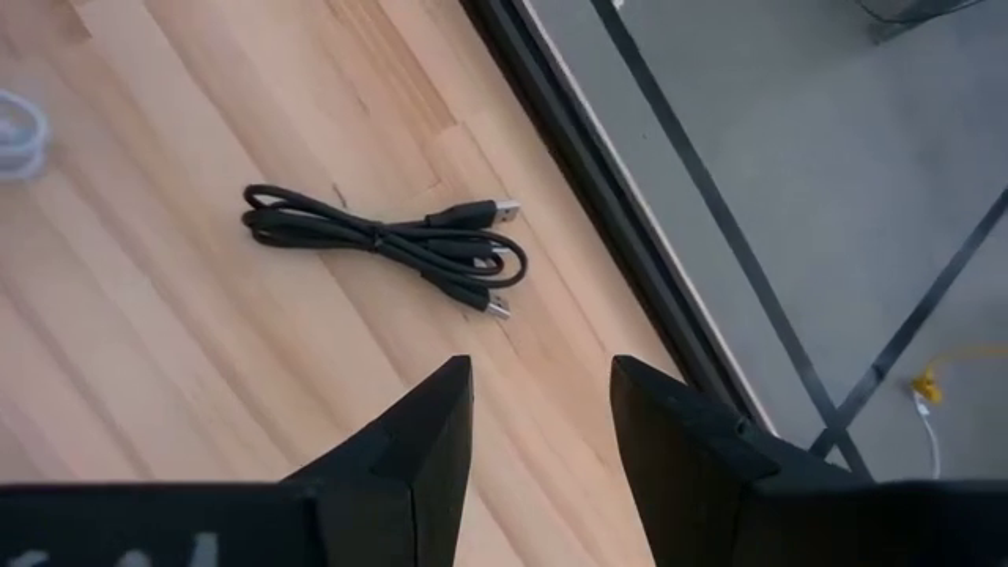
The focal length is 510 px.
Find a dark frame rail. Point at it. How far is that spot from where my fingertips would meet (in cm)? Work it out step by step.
Where the fingertips would meet: at (550, 374), depth ≈ 10.9 cm
Dark frame rail: at (613, 205), depth ≈ 26.5 cm
Ahead = object depth - fingertip depth = 26.5 - 10.9 = 15.6 cm
Right of the fingertips ≈ 4.8 cm
Down from the fingertips ≈ -6.1 cm
Distance = √(ahead² + right² + down²) = √(15.6² + 4.8² + (-6.1)²) = 17.4 cm
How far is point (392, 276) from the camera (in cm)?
22.8
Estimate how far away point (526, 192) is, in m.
0.262
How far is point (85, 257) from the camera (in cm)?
18.2
